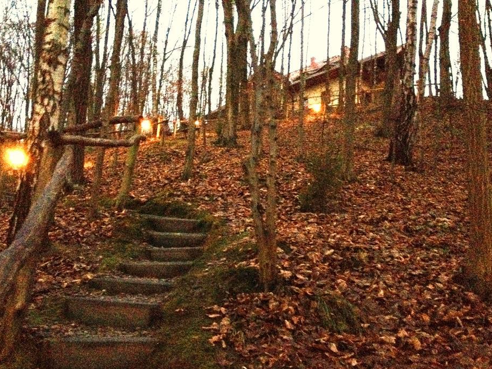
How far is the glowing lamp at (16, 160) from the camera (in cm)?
449.6
